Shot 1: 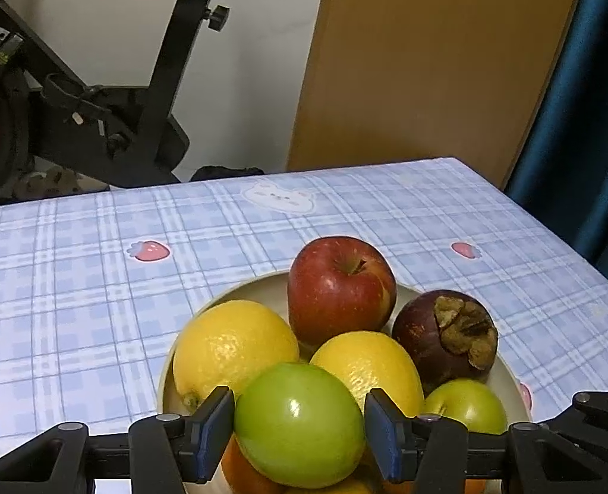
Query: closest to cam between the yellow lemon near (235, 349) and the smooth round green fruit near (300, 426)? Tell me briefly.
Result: The smooth round green fruit sits closer.
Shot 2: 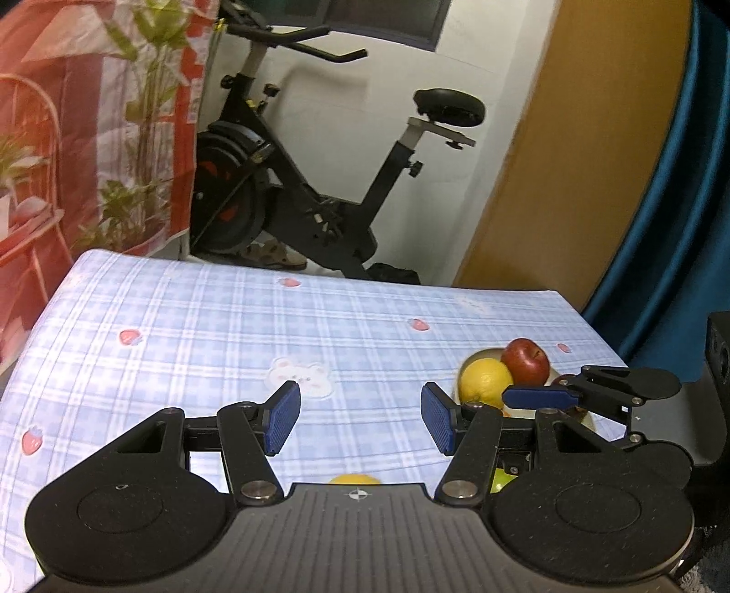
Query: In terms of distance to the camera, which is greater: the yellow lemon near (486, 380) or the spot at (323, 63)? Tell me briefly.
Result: Looks like the spot at (323, 63).
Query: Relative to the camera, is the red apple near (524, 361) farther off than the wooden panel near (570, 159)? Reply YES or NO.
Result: NO
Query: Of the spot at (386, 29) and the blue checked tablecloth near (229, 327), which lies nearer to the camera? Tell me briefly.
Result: That's the blue checked tablecloth near (229, 327).
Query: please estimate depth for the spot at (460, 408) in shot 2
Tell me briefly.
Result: The spot at (460, 408) in shot 2 sits about 0.106 m away.
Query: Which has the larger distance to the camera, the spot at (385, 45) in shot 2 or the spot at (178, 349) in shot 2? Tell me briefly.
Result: The more distant is the spot at (385, 45) in shot 2.
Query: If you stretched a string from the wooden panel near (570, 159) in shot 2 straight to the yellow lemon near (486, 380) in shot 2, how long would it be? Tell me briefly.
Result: I get 0.505 m.
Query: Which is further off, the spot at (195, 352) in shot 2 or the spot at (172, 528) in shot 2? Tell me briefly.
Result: The spot at (195, 352) in shot 2.
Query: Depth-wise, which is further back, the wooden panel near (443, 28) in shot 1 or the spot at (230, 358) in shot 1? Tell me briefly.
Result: The wooden panel near (443, 28) in shot 1 is deeper.
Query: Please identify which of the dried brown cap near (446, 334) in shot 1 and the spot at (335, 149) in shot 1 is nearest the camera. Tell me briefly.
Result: I'd say the dried brown cap near (446, 334) in shot 1.
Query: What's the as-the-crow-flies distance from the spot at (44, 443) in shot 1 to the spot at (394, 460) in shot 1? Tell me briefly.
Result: It comes to 0.082 m.
